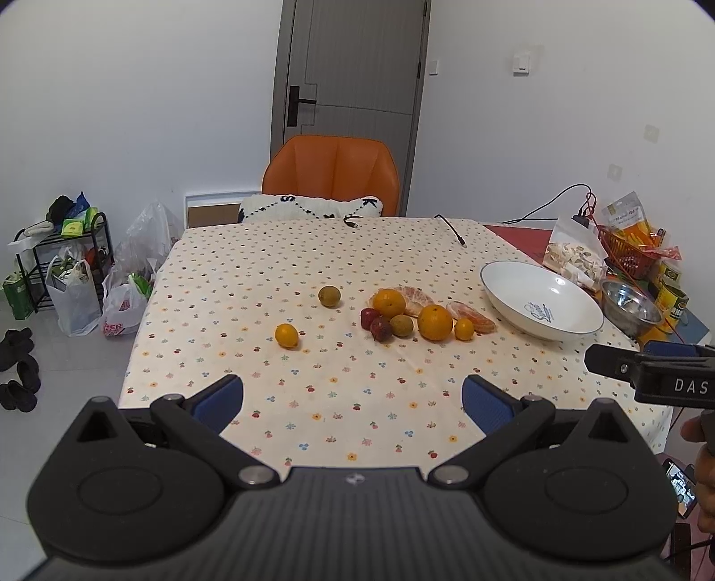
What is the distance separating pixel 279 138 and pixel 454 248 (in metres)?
1.43

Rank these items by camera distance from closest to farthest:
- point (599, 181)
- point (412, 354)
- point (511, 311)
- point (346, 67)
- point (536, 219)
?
point (412, 354)
point (511, 311)
point (599, 181)
point (536, 219)
point (346, 67)

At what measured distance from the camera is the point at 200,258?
51.4 centimetres

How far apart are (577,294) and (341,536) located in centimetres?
56.4

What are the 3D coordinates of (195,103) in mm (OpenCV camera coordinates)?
(-853, -1043, 1405)

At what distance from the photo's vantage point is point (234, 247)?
0.57m

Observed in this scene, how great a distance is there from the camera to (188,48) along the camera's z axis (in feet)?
4.00

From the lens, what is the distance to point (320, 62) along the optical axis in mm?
1504

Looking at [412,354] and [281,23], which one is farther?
[281,23]

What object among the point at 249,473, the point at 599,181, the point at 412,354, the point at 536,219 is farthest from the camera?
the point at 536,219

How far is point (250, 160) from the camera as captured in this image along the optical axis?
1.69 m

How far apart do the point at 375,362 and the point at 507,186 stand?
1266mm

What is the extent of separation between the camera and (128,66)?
44.41 inches

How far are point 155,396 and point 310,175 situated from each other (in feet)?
3.36

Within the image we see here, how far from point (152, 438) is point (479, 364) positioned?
1.117ft

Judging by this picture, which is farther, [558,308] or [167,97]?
[167,97]

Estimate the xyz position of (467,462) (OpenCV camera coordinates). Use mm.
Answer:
(25, 36, 64)

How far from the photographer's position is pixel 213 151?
1.59 metres

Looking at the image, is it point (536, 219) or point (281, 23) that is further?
point (281, 23)

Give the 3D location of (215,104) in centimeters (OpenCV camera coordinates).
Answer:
(-74.6, -104.3, 145.3)

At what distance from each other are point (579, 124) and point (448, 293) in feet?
3.21

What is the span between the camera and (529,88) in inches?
40.34

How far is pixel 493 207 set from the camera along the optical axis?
139.2 centimetres
